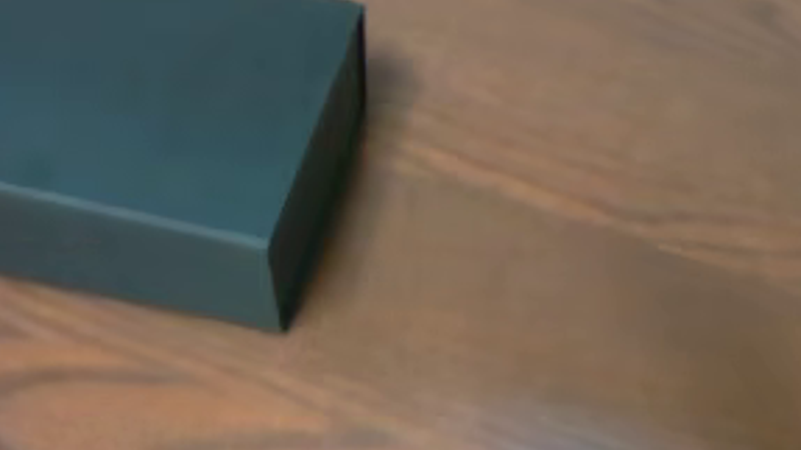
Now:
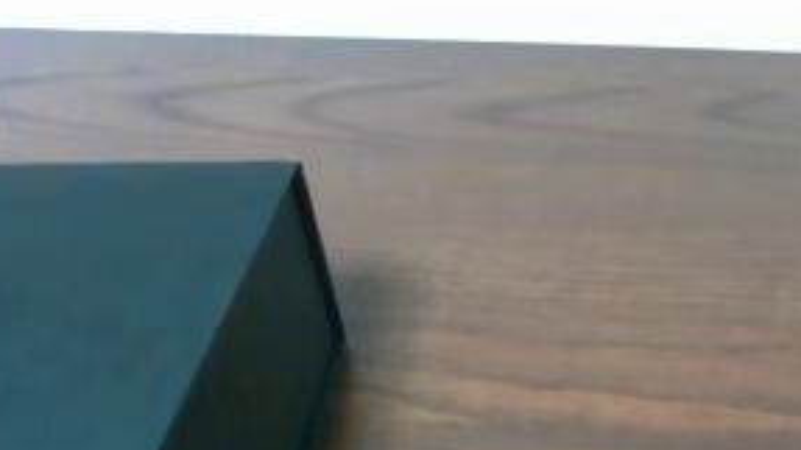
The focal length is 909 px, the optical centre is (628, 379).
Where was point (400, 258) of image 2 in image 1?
[406, 52]
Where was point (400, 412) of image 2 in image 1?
[394, 161]
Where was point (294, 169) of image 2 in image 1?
[360, 10]
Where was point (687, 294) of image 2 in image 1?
[582, 126]
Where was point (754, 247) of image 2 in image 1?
[635, 102]
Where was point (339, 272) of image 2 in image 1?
[369, 63]
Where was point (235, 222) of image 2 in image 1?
[327, 41]
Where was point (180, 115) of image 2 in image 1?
out of view
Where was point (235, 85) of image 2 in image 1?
out of view
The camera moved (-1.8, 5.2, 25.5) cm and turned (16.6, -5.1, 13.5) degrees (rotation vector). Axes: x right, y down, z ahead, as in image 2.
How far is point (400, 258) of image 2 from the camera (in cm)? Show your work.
In image 1: (406, 52)
Lens distortion: small
Without the rotation = (406, 52) rotated by (-16.6, 5.1, -13.5) degrees = (464, 376)
Shift in y = 376 - 258 = 118 px
Pixels from centre = 376 - 379 = -3 px
Depth = (focal length * move down - pixels from centre * move ahead) / shift = (909 * 5.2 - (-3) * 25.5) / 118 = (4726.8 - (-76.5)) / 118 = 4803.3 / 118 = 40.7 cm
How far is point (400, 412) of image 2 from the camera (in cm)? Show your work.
In image 1: (394, 161)
Lens distortion: small
Without the rotation = (394, 161) rotated by (-16.6, 5.1, -13.5) degrees = (470, 477)
Shift in x = 470 - 400 = 70 px
Pixels from centre = 470 - 628 = -158 px
Depth = (focal length * move right - pixels from centre * move ahead) / shift = (909 * (-1.8) - (-158) * 25.5) / 70 = (-1636.2 - (-4029)) / 70 = 2392.8 / 70 = 34.2 cm
